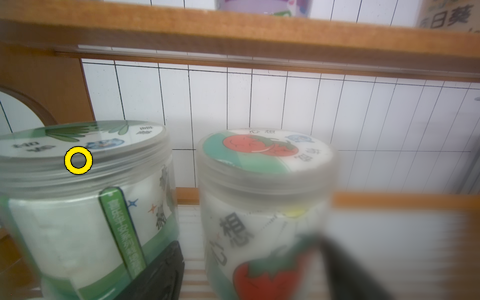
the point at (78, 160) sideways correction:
0.074 metres left
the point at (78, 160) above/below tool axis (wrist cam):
0.052 metres up
